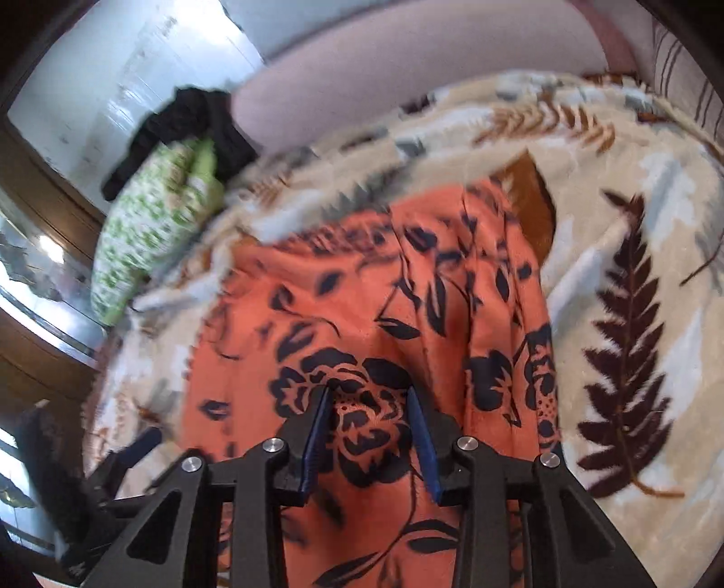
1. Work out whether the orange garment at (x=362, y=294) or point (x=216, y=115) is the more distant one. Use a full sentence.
In terms of distance to the camera, between the orange garment at (x=362, y=294) and point (x=216, y=115) the larger belongs to point (x=216, y=115).
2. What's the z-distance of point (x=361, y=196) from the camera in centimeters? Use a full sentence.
Measured from the camera, point (x=361, y=196) is 25.3 cm away.
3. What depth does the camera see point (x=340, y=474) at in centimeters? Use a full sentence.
In this image, the depth of point (x=340, y=474) is roughly 10.1 cm.
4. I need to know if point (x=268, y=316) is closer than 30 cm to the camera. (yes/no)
yes
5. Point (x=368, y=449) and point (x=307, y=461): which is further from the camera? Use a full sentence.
Between point (x=368, y=449) and point (x=307, y=461), the object deeper in the scene is point (x=368, y=449).
